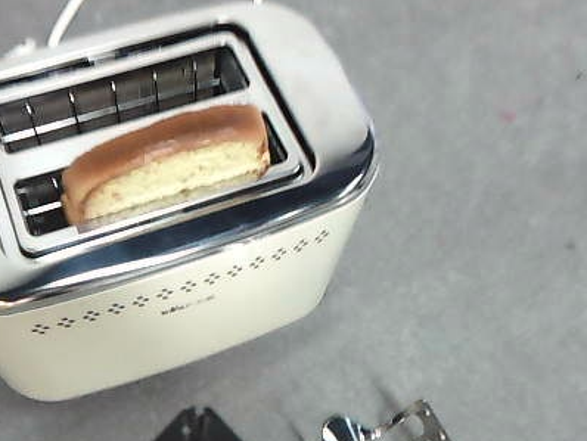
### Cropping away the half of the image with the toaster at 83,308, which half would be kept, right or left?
right

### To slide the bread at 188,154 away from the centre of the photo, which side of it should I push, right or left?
right

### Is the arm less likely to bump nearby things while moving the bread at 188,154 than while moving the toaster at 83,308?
yes

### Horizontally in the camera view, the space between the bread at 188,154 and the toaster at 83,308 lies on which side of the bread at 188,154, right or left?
left

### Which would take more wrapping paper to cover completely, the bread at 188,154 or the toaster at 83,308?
the toaster

